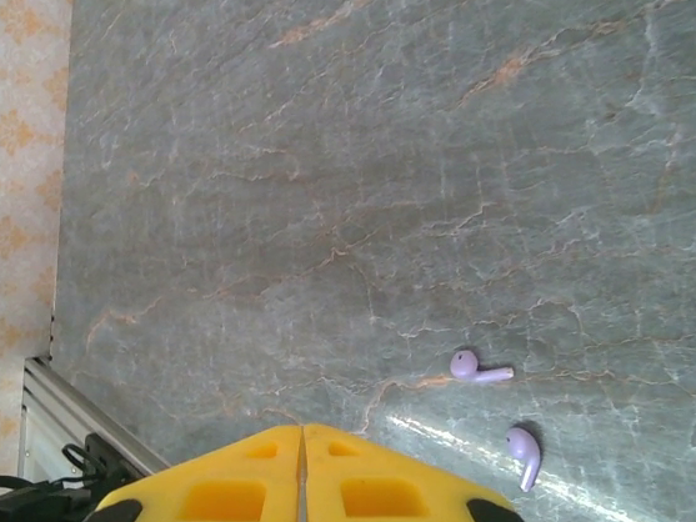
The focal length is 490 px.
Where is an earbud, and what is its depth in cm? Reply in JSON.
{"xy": [522, 446], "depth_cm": 25.3}
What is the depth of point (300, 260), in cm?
35.9
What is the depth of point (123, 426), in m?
0.536
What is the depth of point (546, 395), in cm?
25.1
